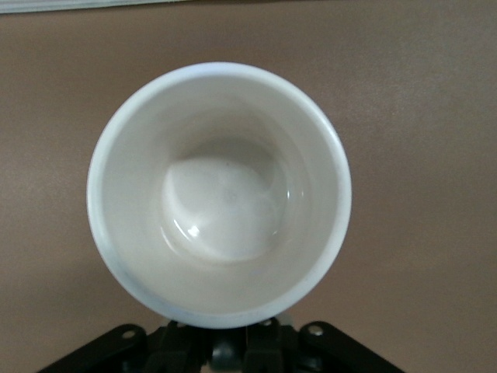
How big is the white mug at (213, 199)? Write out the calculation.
Physical size ≈ 9.7 cm
Edges: (125, 288), (312, 101)
Size in pixels = √((312 - 125)² + (288 - 101)²) = 264 px
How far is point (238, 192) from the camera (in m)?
0.18
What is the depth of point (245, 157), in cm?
17.5
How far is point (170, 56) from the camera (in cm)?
19.5
